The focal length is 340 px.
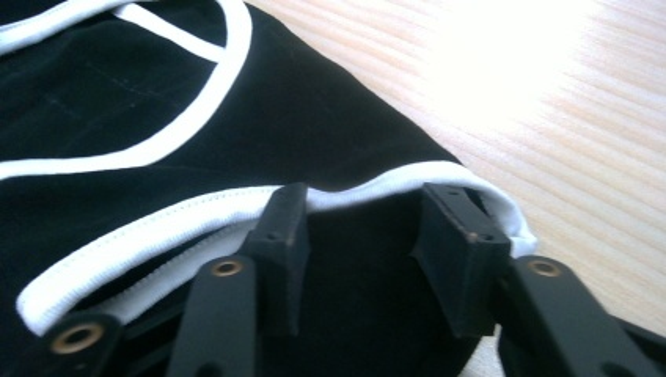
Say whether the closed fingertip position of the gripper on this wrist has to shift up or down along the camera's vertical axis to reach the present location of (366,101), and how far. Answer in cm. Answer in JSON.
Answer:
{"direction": "up", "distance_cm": 4.1}

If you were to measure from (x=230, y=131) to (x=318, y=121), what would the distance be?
0.033 m

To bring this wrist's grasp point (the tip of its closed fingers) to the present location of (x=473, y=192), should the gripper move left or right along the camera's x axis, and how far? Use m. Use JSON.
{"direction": "right", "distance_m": 0.033}

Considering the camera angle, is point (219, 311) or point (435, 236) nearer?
point (219, 311)

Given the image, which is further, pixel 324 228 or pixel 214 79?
pixel 214 79

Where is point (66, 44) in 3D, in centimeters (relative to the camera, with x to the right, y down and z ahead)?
(-12.3, -6.7, 15.7)

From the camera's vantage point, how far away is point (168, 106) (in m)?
0.137

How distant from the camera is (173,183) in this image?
110 millimetres

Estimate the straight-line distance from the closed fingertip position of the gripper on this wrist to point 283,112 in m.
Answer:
0.050

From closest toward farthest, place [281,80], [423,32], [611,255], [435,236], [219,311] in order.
[219,311] → [435,236] → [611,255] → [281,80] → [423,32]

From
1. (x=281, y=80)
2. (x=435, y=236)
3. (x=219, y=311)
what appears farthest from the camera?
(x=281, y=80)

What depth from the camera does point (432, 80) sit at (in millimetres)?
153

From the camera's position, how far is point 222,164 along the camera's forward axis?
119 mm

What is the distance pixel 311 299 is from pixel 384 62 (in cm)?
11.5

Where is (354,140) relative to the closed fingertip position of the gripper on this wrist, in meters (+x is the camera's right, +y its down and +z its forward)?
(-0.001, -0.024, 0.011)

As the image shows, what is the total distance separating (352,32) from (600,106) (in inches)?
4.55

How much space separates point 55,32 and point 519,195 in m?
0.221

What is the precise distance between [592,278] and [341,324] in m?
0.085

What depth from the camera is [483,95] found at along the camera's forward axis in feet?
0.488

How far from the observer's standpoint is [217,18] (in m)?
0.168

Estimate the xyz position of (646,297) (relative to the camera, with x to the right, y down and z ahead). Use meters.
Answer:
(0.098, 0.034, 0.107)

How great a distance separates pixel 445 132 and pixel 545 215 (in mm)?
48

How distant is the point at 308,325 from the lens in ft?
0.291

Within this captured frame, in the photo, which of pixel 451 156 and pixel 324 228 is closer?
pixel 324 228

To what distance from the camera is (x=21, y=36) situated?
6.30 inches

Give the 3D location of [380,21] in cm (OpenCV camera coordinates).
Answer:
(2.5, -8.5, 17.3)

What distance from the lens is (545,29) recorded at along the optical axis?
0.555 ft
